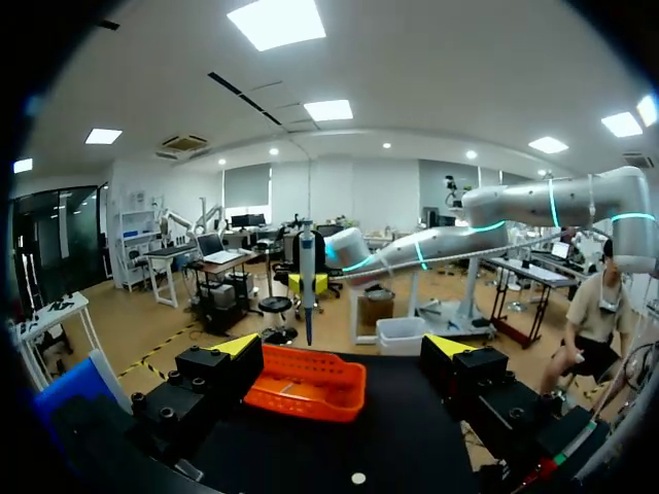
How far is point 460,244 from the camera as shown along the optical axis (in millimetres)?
470

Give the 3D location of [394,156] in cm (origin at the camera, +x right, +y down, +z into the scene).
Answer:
(130.3, -239.1, 469.9)

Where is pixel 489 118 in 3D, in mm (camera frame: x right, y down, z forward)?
(2075, -1926, 2036)

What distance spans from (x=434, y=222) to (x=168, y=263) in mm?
5115

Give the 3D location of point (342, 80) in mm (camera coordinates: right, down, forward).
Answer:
(25, -1876, 1759)

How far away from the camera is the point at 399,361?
57.4 centimetres

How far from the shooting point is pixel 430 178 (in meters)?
4.758

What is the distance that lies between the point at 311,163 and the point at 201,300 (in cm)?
432.8

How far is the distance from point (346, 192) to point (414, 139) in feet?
6.939

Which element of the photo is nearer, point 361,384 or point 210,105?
point 361,384

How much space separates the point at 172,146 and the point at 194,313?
9.839 feet

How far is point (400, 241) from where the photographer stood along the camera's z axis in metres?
0.558

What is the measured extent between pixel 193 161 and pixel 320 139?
2.815m

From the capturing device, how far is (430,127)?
2.847 metres

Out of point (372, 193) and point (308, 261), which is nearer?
point (308, 261)

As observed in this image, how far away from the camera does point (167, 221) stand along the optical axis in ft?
6.547

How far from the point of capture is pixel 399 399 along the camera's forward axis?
0.426 m

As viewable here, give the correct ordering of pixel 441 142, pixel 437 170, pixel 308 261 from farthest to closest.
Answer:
1. pixel 437 170
2. pixel 441 142
3. pixel 308 261

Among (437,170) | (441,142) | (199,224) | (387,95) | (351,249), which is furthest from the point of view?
(437,170)

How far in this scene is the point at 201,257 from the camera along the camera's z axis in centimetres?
183.5

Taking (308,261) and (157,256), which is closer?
(308,261)

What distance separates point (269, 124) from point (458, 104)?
2763 millimetres

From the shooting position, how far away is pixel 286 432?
0.329 m
